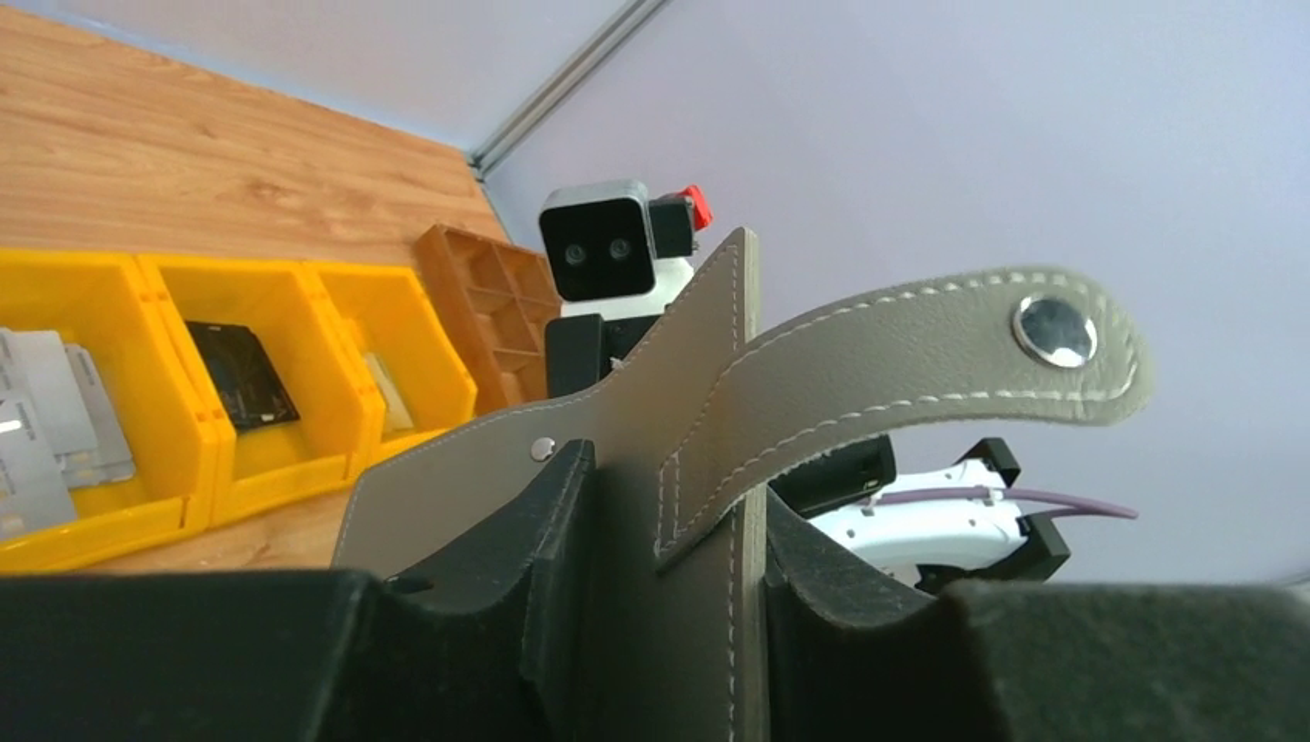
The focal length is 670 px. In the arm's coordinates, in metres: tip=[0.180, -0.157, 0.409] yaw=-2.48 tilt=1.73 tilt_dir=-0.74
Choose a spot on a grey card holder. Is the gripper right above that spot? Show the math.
Grey card holder: at (1007, 343)
Spot straight below the gripper: below the image
Offset right in the image: about -0.019 m
Offset up in the image: about -0.045 m (as if seen from straight overhead; perspective puts the point's pixel above the landing spot)
Image right, in the arm's axes = (cos(yaw), sin(yaw)) = (cos(-2.48), sin(-2.48)) = (-0.789, -0.614)
Image up, in the arm's axes = (-sin(yaw), cos(yaw)) = (0.614, -0.789)
Move = offset right * image right + offset up * image up = -0.019 * (-0.789, -0.614) + (-0.045) * (0.614, -0.789) = (-0.013, 0.047) m
New position = tip + move = (0.180, -0.157) + (-0.013, 0.047) = (0.167, -0.110) m
Length of the move = sqrt((-0.013)^2 + 0.047^2) = 0.049 m
Lined up (within 0.02 m)? 0.049 >= 0.02, so no
